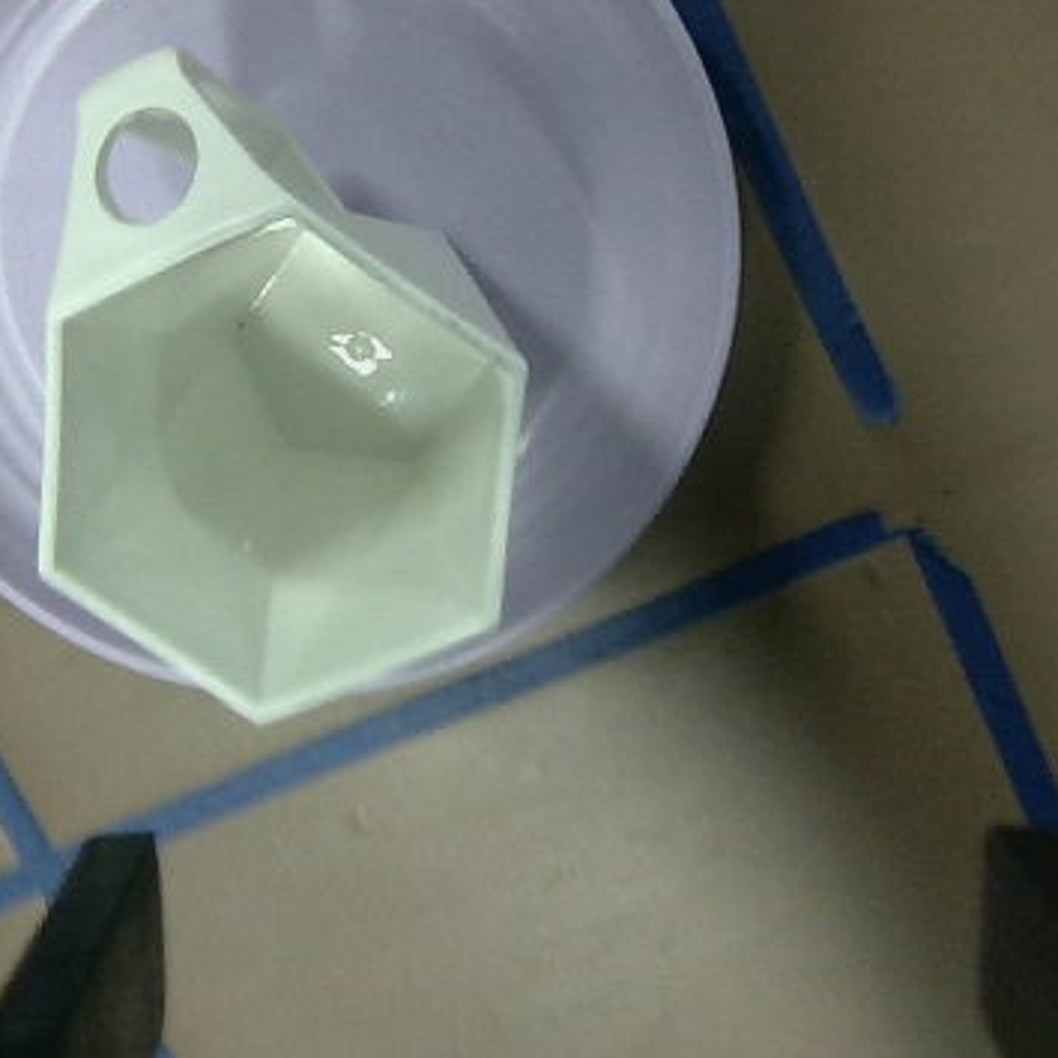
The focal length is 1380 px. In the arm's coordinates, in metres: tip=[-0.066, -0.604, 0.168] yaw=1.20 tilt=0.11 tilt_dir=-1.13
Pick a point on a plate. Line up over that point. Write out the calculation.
Plate: pixel (524, 19)
Where the gripper would land: (576, 477)
Error right in the image ≈ -0.012 m
Error up in the image ≈ 0.102 m
Image right, in the arm's axes = (cos(yaw), sin(yaw)) = (cos(1.20), sin(1.20)) = (0.362, 0.932)
Image up, in the arm's axes = (-sin(yaw), cos(yaw)) = (-0.932, 0.362)
Move = error right · image right + error up · image up = -0.012 · (0.362, 0.932) + 0.102 · (-0.932, 0.362) = (-0.099, 0.026) m
Target = tip + move = (-0.066, -0.604) + (-0.099, 0.026) = (-0.165, -0.578) m
Distance to move = √((-0.099)² + 0.026²) = 0.102 m
Lined up already (within 0.02 m)? 0.102 ≥ 0.02, so no
